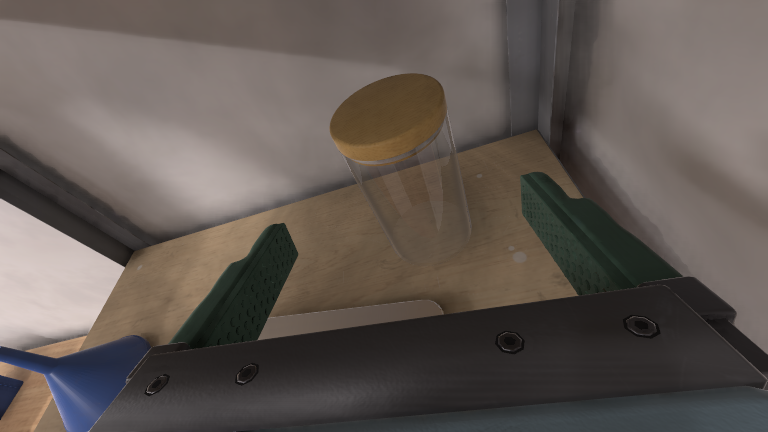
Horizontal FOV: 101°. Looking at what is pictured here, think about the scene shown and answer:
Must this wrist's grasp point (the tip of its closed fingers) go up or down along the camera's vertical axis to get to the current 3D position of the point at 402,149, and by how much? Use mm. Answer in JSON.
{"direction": "up", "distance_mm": 50}

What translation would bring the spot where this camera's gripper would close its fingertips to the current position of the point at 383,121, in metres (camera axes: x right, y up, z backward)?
(-0.008, 0.075, -0.096)

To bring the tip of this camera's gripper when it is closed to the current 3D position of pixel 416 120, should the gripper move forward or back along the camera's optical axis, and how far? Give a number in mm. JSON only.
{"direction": "forward", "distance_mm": 83}

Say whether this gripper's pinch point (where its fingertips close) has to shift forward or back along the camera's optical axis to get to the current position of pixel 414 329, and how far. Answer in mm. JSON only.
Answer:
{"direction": "back", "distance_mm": 90}

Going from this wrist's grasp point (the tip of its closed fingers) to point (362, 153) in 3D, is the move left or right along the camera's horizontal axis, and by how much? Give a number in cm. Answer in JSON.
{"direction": "left", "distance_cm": 2.4}

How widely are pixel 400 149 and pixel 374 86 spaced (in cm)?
8.9

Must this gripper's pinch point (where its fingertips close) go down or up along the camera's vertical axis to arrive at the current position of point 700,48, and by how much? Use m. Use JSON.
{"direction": "up", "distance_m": 0.115}

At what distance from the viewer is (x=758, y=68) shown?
184 millimetres

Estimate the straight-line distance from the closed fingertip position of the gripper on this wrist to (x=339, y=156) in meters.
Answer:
0.350

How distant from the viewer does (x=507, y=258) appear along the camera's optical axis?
33.9 centimetres

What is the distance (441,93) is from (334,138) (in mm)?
91

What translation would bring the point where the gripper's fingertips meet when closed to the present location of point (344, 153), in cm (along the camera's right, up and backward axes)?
(-4.0, 5.2, -10.7)

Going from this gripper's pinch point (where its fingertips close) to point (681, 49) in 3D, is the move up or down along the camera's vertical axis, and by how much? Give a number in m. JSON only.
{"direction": "up", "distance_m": 0.122}

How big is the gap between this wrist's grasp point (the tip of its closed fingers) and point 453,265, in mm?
220

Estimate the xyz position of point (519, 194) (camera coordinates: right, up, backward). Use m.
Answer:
(0.163, 0.026, -0.385)

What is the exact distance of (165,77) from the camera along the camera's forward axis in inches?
14.94

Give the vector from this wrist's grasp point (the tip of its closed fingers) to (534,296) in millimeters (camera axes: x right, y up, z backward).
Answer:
(136, -76, -153)

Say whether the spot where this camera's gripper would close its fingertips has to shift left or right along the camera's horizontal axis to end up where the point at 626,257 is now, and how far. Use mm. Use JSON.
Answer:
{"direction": "right", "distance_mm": 55}

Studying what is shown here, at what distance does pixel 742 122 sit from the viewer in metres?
0.202
